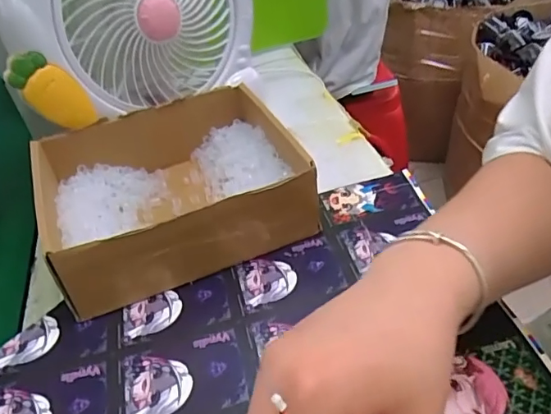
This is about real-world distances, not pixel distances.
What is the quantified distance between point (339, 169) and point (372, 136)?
2.379ft

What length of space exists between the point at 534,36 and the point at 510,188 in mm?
1063

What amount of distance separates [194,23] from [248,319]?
310 mm

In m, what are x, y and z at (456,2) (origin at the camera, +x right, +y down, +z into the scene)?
(0.553, -0.625, 1.531)

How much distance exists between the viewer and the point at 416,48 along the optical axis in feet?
4.466

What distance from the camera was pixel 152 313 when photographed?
1.253 feet

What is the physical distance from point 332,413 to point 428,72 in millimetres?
1375

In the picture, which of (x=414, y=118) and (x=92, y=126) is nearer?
(x=92, y=126)

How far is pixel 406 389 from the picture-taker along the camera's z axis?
0.657 ft

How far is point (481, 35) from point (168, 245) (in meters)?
1.121

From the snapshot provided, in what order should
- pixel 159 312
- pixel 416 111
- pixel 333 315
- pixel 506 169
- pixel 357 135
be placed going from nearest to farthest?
pixel 333 315 < pixel 506 169 < pixel 159 312 < pixel 357 135 < pixel 416 111

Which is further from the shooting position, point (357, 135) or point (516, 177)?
point (357, 135)

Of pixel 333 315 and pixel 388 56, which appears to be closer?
pixel 333 315

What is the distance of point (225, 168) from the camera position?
47.9 centimetres

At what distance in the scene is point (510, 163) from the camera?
0.344 m

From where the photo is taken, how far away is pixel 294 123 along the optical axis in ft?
1.820

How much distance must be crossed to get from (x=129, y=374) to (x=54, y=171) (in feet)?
0.739

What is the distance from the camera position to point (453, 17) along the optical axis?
1.303 m

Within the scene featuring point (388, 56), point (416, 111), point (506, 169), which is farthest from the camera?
point (416, 111)

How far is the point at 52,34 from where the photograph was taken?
1.455ft

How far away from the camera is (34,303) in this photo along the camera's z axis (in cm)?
41.4

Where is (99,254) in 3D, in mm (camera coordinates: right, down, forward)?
(-122, 33, 347)

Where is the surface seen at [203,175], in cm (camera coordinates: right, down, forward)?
(-7.2, -3.2, 50.0)
